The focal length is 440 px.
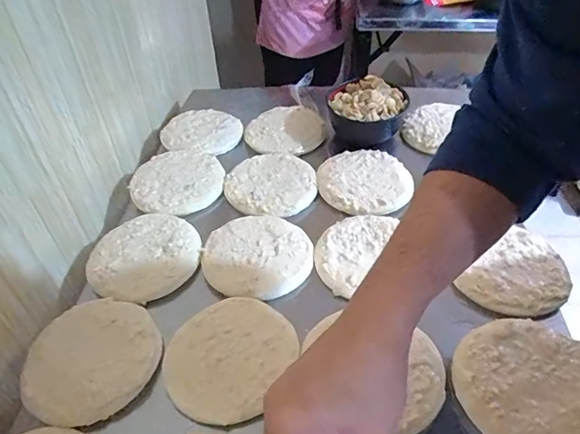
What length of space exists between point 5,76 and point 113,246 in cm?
23.9

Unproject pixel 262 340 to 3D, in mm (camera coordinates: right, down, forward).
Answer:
(-31, 139, 489)

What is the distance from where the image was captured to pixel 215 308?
525 mm

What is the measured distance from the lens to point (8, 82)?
486 millimetres

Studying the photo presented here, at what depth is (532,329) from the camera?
47.9 cm

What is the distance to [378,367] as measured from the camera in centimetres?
25.8

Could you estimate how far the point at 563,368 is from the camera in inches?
17.71

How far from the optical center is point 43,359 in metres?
0.490

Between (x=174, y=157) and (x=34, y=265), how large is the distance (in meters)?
0.284

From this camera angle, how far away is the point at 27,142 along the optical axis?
520 millimetres

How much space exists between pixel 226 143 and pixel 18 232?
380mm

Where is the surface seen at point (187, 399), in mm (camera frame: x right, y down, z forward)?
(-105, 188, 452)

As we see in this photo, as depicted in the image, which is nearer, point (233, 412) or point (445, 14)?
point (233, 412)

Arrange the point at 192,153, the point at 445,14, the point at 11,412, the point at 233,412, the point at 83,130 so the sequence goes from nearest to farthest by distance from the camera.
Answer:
the point at 233,412 → the point at 11,412 → the point at 83,130 → the point at 192,153 → the point at 445,14

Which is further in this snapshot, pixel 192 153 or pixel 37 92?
pixel 192 153

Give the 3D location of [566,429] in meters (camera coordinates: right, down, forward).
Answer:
(0.258, 0.199, 0.408)

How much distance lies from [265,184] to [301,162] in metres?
0.086

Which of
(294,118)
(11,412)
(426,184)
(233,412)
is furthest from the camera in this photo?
(294,118)

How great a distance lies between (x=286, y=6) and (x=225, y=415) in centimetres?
131.9

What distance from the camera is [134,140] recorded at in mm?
845

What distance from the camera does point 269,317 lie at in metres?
0.513

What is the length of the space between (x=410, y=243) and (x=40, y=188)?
18.31 inches
